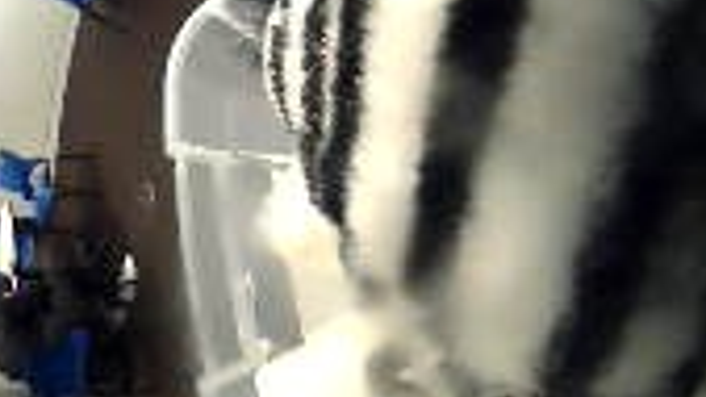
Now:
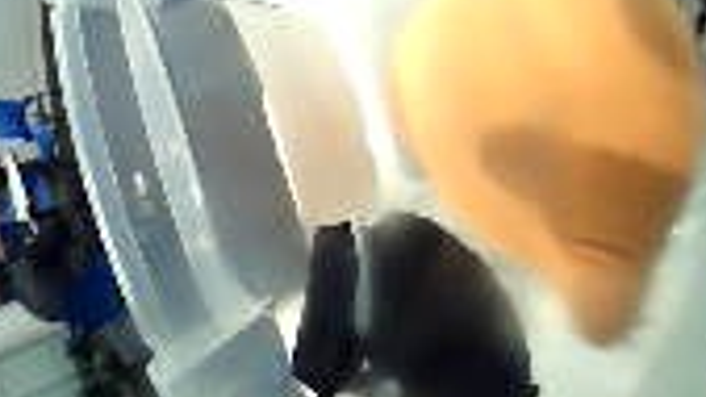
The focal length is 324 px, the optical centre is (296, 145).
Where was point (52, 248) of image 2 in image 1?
[28, 309]
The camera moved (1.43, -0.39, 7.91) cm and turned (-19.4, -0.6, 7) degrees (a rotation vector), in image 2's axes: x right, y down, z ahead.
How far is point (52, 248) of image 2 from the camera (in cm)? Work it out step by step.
Match in image 1: (28, 309)
Lens distortion: too large to triangulate
Depth ~ 145.8 cm
